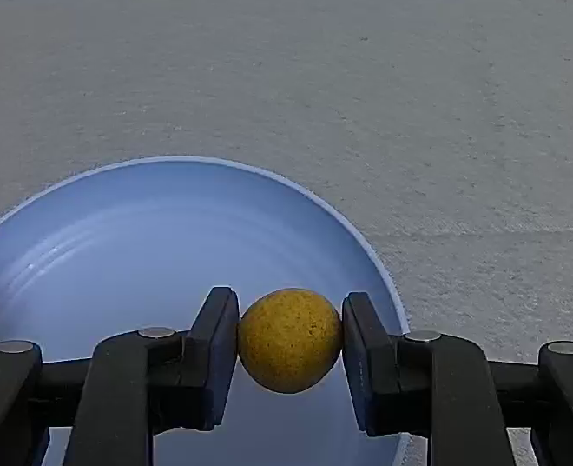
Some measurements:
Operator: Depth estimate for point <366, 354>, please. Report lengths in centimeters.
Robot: Around 10.7 cm.
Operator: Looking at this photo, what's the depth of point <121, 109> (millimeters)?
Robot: 339 mm from the camera.
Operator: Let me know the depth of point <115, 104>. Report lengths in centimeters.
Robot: 34.2 cm, roughly.
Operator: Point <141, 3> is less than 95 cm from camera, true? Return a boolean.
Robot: True
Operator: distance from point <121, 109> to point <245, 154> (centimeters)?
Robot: The distance is about 8.1 cm.
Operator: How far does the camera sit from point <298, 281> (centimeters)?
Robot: About 25.6 cm.
